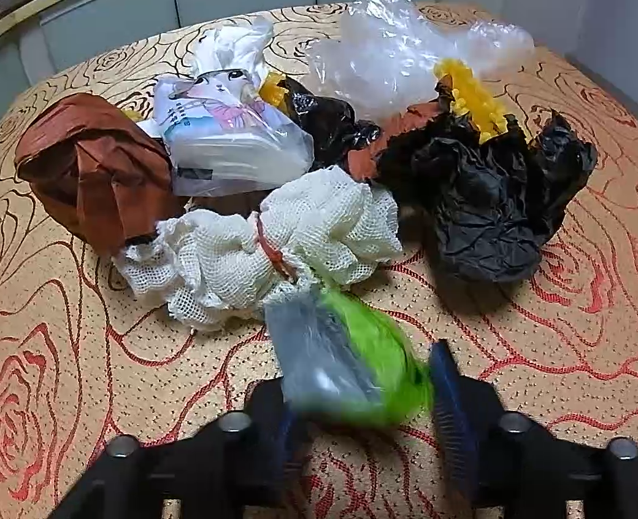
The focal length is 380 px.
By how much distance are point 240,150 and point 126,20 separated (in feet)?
3.033

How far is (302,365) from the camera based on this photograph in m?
0.093

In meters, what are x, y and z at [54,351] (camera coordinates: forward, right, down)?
(0.136, -0.121, 0.040)

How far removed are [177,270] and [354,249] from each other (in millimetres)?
59

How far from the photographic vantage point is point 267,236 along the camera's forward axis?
12.0 centimetres

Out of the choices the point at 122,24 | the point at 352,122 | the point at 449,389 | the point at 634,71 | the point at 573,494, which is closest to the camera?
the point at 573,494

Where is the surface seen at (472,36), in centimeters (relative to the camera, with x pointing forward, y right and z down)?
(17.0, 8.0, -12.4)

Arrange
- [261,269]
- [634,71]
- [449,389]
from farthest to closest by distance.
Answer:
[634,71]
[261,269]
[449,389]

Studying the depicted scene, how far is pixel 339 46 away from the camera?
16.7cm

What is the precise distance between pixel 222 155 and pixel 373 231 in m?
0.057

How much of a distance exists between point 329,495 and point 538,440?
0.215 ft

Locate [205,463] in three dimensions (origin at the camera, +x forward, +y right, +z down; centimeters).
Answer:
(6.9, -2.5, 4.2)

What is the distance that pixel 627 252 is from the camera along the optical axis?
14.5 centimetres

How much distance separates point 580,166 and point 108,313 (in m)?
0.191

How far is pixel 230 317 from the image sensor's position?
0.141 metres

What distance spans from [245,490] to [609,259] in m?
0.181

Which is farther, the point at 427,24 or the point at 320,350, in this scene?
the point at 427,24

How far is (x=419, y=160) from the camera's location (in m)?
0.113

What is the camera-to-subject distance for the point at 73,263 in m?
0.166

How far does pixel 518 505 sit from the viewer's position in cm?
5.0

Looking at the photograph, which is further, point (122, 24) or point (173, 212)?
point (122, 24)

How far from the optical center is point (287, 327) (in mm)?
101

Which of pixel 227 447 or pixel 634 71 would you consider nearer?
pixel 227 447
